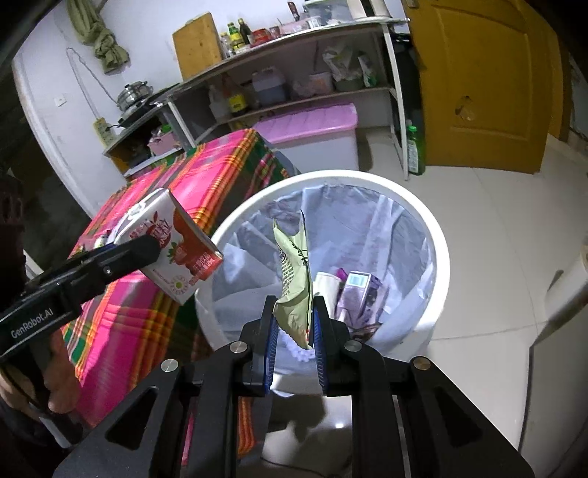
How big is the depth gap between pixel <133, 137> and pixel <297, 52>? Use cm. 23 centimetres
